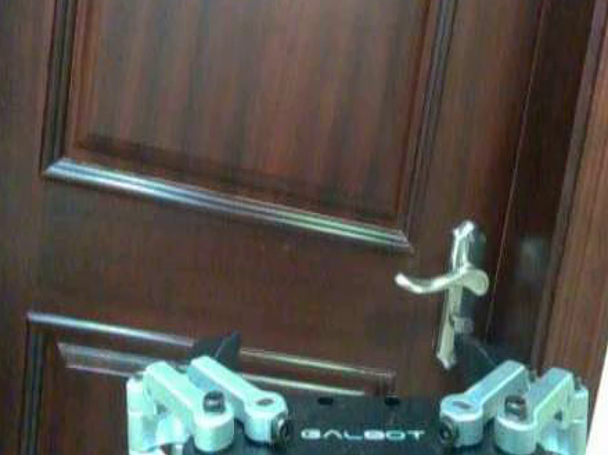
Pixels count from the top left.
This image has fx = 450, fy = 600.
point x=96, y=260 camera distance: 22.0in
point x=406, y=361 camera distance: 23.9in
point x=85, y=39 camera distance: 20.5in
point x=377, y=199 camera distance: 22.4in
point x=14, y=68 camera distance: 20.5in
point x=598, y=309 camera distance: 18.9in
